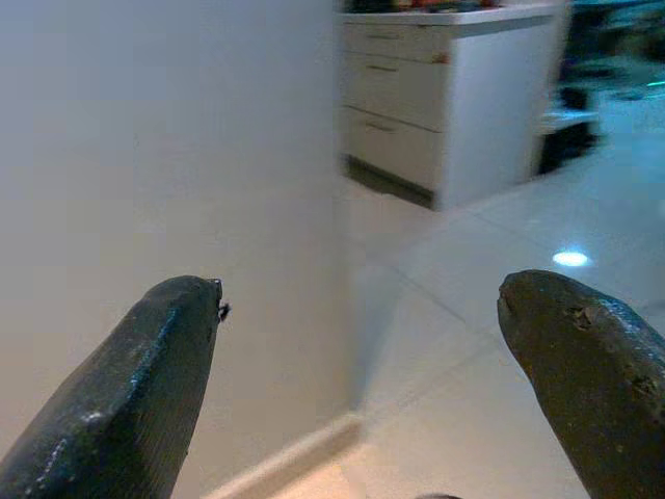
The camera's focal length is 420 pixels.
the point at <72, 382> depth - 6.2 cm
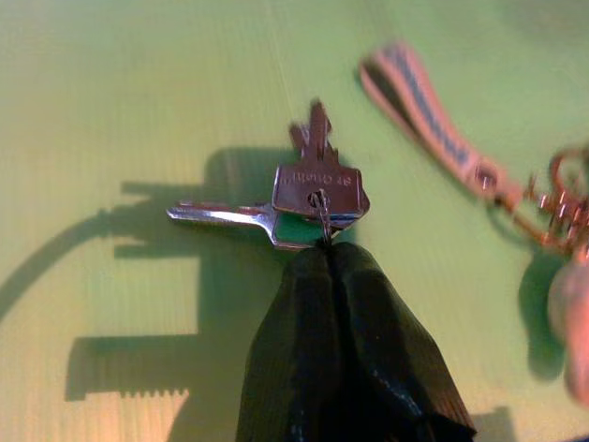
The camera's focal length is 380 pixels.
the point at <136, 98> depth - 13.5 cm
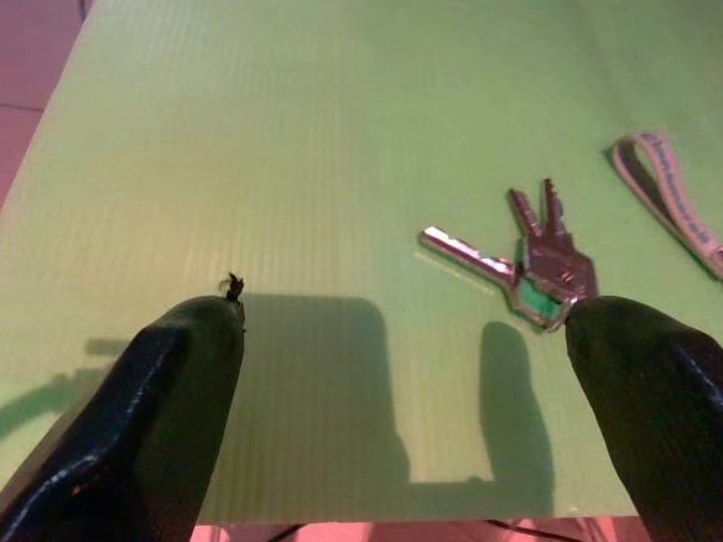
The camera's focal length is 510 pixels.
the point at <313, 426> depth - 12.9 cm
